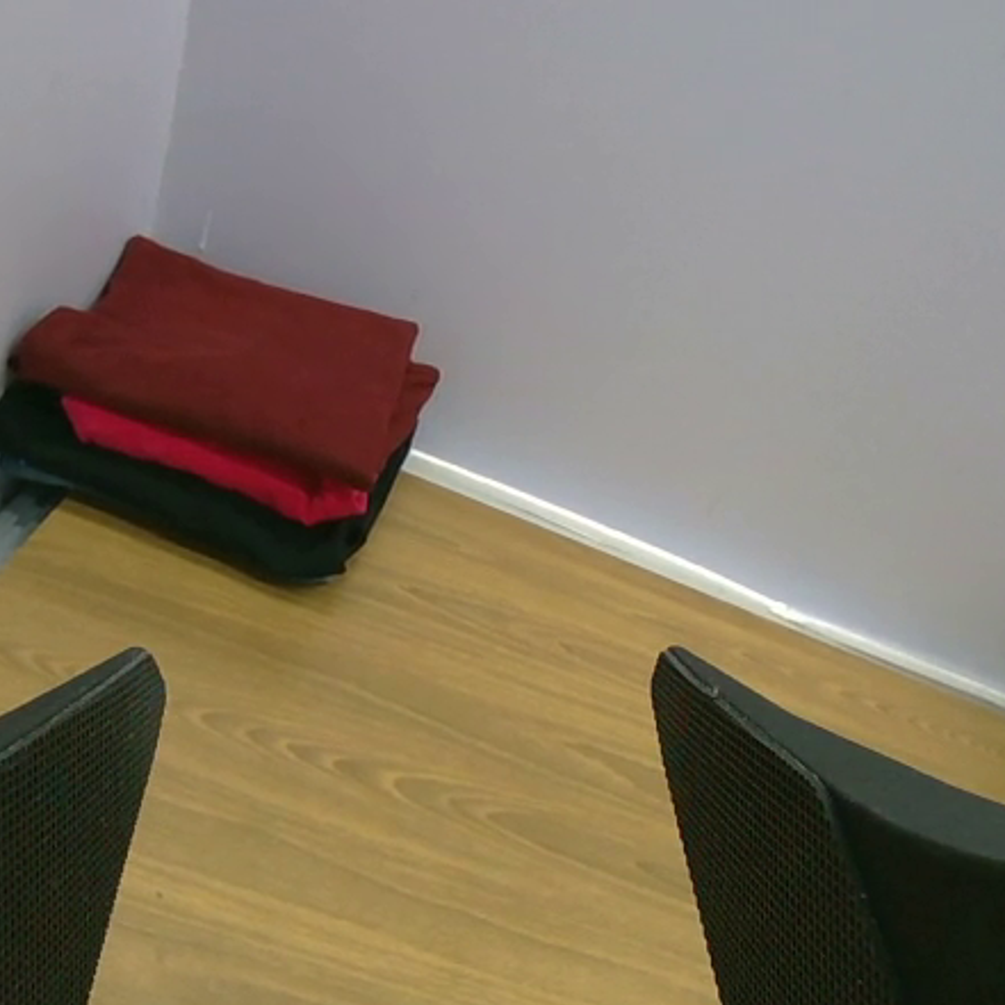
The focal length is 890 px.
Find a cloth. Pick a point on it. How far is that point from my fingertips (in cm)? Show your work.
Where the fingertips would meet: at (404, 657), depth ≈ 14.9 cm
Cloth: at (201, 352), depth ≈ 56.2 cm
Ahead = object depth − fingertip depth = 56.2 − 14.9 = 41.3 cm
Right of the fingertips ≈ -14.4 cm
Down from the fingertips ≈ -14.7 cm
Distance = √(ahead² + right² + down²) = √(41.3² + (-14.4)² + (-14.7)²) = 46.1 cm
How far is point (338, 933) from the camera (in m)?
0.422
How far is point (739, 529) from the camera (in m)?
0.775
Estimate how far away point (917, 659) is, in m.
0.815
